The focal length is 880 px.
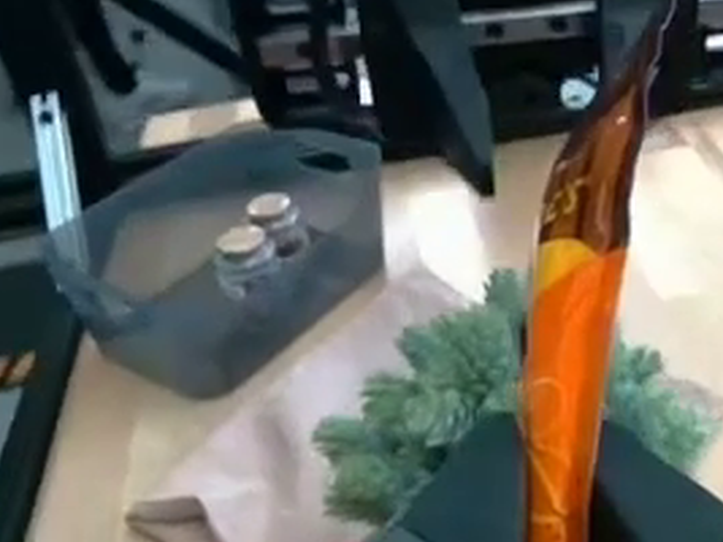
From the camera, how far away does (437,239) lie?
649mm

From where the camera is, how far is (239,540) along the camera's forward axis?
432 millimetres

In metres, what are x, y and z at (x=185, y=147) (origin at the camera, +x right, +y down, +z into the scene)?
(-0.150, -0.107, 0.790)

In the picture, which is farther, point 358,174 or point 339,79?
point 358,174

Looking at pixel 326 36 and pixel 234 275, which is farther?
pixel 234 275

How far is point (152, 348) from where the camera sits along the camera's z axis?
0.547 metres

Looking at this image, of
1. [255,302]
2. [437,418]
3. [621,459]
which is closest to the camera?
[621,459]

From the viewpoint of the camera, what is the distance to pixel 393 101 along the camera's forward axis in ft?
0.914

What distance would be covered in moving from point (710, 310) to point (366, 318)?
0.716ft

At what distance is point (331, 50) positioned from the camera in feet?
0.938

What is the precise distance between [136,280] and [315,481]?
0.209 meters

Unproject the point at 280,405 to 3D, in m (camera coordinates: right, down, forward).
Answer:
(-0.045, 0.077, 0.510)

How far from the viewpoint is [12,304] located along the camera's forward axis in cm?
231.3

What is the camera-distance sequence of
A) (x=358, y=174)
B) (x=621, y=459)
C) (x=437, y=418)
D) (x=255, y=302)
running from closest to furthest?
(x=621, y=459), (x=437, y=418), (x=255, y=302), (x=358, y=174)

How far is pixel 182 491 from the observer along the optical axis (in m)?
0.467

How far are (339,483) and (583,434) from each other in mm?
263

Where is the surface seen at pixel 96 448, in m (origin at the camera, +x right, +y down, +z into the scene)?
(-0.154, 0.105, 0.534)

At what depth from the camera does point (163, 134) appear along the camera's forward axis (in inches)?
33.33

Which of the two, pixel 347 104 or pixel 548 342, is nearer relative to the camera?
pixel 548 342

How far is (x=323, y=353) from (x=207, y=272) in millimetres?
105

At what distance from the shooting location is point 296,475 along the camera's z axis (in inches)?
18.38

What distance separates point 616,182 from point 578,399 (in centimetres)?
2.4

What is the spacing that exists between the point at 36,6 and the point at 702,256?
1.680ft
